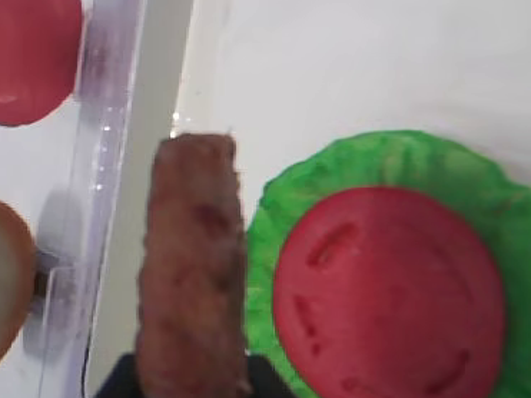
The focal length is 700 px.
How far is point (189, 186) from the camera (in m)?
0.109
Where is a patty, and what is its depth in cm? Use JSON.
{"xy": [191, 252], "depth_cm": 10.2}
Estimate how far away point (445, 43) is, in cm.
25.2
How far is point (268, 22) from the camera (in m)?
0.286
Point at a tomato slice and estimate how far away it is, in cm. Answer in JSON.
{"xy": [390, 305], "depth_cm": 23.8}
